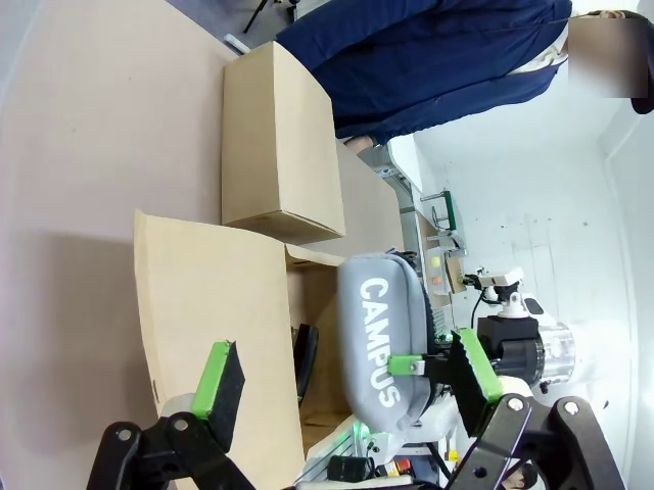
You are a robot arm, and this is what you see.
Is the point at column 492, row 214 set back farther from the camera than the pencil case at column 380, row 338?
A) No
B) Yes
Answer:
B
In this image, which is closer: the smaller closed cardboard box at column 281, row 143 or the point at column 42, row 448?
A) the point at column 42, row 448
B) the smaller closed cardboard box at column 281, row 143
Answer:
A
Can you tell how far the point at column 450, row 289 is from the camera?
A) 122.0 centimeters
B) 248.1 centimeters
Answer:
B
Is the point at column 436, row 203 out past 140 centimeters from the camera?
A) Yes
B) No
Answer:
A
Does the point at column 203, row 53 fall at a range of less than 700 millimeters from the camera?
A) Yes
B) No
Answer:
A
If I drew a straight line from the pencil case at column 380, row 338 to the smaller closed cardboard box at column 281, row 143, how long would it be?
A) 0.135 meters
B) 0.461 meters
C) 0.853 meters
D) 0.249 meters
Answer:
D
